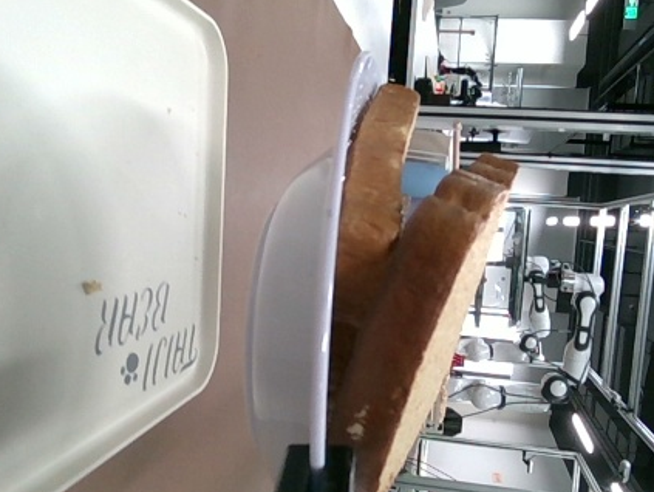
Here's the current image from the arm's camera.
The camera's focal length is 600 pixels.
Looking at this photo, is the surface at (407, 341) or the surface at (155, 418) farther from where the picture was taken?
the surface at (155, 418)
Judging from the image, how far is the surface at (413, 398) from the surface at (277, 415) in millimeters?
40 mm
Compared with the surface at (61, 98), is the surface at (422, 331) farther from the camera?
no
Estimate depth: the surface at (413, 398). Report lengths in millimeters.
172 mm
